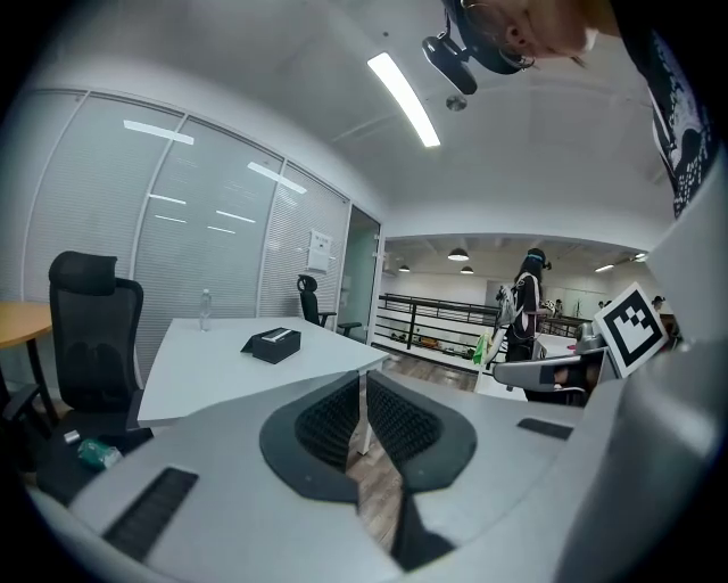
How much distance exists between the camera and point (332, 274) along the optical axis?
2.266 meters

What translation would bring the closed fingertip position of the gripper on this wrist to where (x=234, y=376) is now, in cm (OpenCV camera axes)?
(-43.6, 24.0, 35.5)

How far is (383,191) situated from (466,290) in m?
3.432

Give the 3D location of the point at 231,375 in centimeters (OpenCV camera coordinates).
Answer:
(-44.3, 29.2, 46.5)

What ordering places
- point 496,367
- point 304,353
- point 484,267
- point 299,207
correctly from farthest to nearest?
point 484,267, point 299,207, point 304,353, point 496,367

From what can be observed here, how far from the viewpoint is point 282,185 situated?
5.126 ft

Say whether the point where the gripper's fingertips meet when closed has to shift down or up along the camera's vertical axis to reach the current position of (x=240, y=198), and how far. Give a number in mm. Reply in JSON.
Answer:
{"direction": "up", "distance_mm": 875}

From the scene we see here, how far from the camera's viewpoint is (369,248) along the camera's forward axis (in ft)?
10.078

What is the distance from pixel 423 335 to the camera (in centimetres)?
314.6

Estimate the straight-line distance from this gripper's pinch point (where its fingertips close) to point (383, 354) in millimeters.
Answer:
841

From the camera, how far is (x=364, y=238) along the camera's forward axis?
295.2cm

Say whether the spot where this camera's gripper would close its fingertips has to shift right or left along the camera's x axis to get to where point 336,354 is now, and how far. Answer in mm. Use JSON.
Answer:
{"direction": "left", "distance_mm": 135}

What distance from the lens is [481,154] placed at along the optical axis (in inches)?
78.62

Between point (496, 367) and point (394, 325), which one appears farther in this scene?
point (394, 325)

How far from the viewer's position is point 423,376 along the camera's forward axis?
2.068 metres

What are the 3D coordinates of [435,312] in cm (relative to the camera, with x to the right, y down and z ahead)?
(148.9, 47.2, 331.4)

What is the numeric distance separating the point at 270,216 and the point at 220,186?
0.549 metres

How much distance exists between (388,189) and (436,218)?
123.2cm

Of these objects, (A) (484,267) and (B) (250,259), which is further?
(A) (484,267)

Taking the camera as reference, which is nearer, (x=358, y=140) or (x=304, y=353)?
(x=304, y=353)

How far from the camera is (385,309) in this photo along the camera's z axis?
352.9cm

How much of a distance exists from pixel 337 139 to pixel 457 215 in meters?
2.076

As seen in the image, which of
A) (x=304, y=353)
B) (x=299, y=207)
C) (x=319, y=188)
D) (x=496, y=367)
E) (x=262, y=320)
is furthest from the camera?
(x=319, y=188)

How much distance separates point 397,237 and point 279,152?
90.31 inches

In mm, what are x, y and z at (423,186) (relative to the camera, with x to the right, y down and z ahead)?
(1118, -1866, 2731)

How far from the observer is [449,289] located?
183.20 inches

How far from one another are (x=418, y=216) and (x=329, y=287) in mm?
1954
